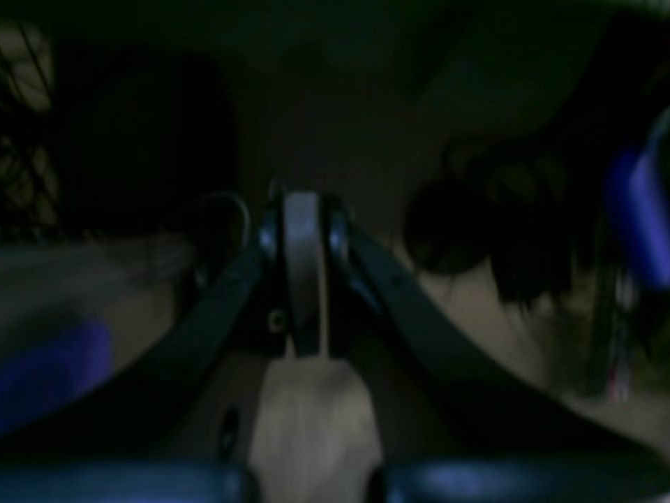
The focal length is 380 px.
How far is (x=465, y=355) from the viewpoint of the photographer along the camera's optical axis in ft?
0.209

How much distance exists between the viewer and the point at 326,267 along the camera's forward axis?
0.095 m

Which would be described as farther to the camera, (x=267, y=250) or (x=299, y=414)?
(x=299, y=414)

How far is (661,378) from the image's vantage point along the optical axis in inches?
38.37

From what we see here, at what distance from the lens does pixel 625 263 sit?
0.792 ft

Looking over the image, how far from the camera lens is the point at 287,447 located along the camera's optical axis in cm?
91.5

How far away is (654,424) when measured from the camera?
99.5cm

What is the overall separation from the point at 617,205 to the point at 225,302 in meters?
0.255

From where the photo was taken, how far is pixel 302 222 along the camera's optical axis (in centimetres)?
9.4

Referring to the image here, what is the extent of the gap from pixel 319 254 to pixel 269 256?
0.012 metres

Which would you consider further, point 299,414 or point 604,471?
point 299,414

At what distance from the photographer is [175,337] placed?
6.6cm

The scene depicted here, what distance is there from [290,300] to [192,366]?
0.123 feet

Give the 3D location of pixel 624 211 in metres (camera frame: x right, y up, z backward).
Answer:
(0.173, 0.024, -0.235)

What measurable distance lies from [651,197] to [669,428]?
1138 millimetres

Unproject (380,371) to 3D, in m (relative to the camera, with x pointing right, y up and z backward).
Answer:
(0.009, -0.025, -0.081)

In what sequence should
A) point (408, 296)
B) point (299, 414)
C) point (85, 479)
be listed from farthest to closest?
point (299, 414)
point (408, 296)
point (85, 479)

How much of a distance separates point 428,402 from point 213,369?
34mm

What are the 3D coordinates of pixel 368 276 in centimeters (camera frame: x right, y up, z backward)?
(0.7, -0.6, -8.3)

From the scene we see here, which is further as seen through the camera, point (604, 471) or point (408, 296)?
point (408, 296)

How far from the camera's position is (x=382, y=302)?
2.98 inches

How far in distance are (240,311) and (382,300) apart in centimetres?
2.8

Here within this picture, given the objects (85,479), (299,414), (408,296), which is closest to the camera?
(85,479)
